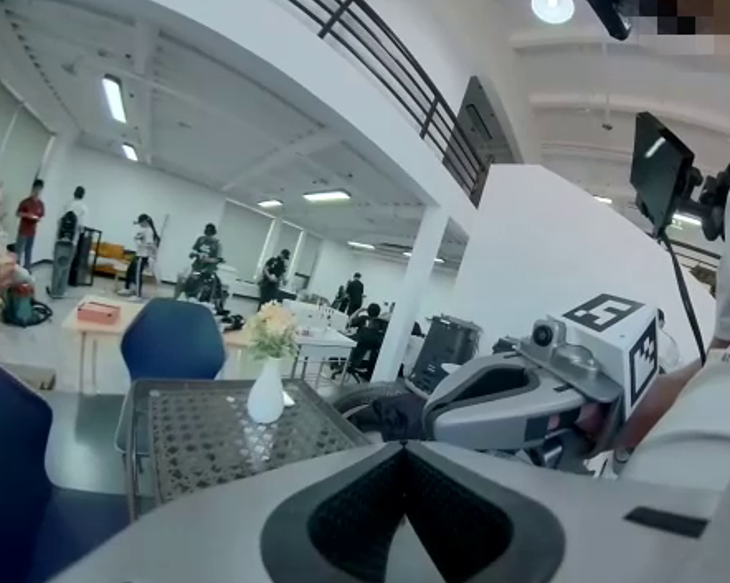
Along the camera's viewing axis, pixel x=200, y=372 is 98.1 centimetres out.
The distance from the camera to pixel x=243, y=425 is 62.6 centimetres.
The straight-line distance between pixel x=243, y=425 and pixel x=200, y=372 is 51.8 centimetres.
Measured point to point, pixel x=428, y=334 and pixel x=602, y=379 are 301.2 centimetres apart.
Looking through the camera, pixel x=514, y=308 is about 300.1 centimetres away.
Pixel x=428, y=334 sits 303.4 centimetres from the camera.
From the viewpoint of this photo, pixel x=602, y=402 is 11.3 centimetres away.
